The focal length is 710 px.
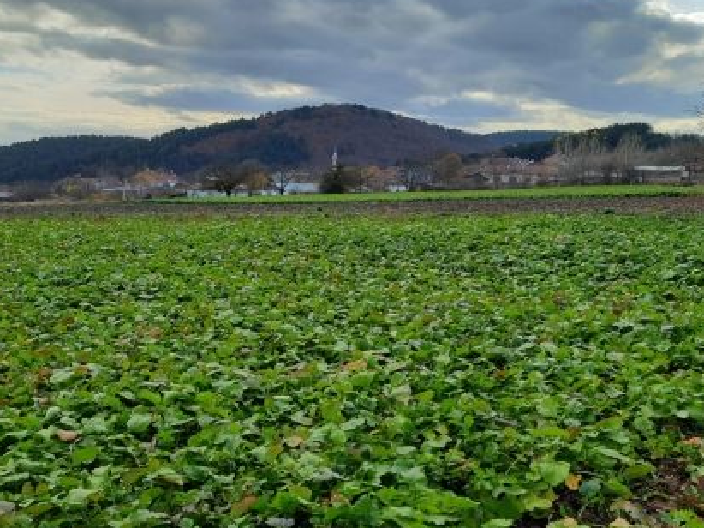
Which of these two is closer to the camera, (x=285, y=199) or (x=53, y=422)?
(x=53, y=422)

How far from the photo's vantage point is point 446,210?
3791 centimetres

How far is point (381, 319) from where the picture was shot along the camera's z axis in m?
9.45

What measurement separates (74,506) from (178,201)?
5621 centimetres

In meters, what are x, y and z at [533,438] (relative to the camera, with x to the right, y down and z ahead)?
(1.30, 1.25, 5.17)

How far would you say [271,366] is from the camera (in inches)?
293

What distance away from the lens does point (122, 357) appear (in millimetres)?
7425

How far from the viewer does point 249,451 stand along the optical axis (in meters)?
4.87

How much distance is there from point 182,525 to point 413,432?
6.45ft

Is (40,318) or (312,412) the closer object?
(312,412)

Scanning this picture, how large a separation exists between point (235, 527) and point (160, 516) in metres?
0.43

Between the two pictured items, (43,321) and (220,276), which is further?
(220,276)

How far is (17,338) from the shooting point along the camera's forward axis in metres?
8.57

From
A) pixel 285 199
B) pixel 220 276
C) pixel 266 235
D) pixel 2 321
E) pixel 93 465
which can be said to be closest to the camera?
pixel 93 465

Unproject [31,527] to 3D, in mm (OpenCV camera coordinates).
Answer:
(-1749, 1436, 3786)

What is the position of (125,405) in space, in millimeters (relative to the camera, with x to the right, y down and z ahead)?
(-1954, 1221, 6029)

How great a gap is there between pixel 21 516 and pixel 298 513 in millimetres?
1545

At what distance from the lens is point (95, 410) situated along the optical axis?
226 inches

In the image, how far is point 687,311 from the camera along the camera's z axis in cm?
921

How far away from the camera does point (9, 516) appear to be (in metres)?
3.84

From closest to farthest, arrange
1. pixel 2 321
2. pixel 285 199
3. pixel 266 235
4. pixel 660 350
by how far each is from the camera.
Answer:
1. pixel 660 350
2. pixel 2 321
3. pixel 266 235
4. pixel 285 199

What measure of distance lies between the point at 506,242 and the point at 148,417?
13925 mm

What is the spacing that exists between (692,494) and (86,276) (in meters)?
11.5
